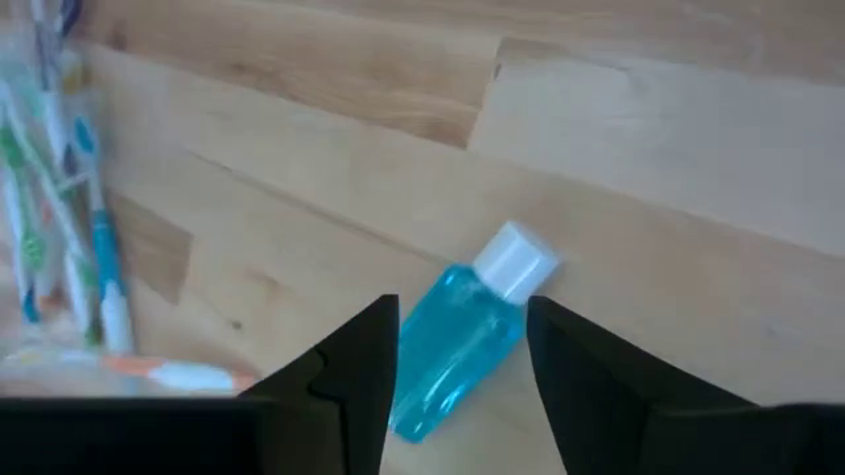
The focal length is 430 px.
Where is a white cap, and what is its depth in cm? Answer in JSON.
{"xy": [515, 264], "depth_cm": 14.1}
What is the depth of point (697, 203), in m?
0.131
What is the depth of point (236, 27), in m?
0.226
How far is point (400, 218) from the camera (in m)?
0.181
